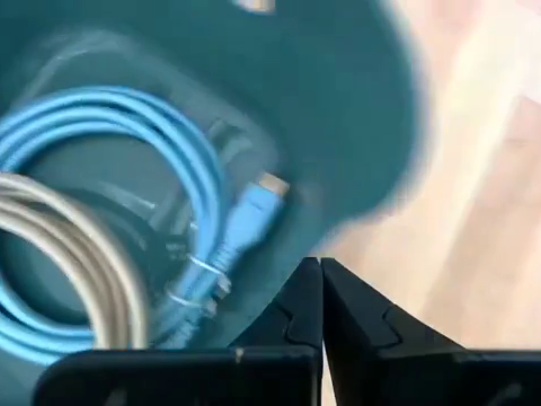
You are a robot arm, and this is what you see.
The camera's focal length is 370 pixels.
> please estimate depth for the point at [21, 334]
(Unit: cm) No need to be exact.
18 centimetres.
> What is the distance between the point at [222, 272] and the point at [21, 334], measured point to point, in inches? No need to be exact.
4 inches.
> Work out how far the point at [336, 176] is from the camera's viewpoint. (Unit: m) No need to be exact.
0.21 metres.
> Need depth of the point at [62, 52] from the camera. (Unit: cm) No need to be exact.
20 centimetres.
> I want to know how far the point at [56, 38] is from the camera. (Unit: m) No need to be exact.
0.20 metres.
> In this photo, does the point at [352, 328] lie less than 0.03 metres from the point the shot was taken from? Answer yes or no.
No.
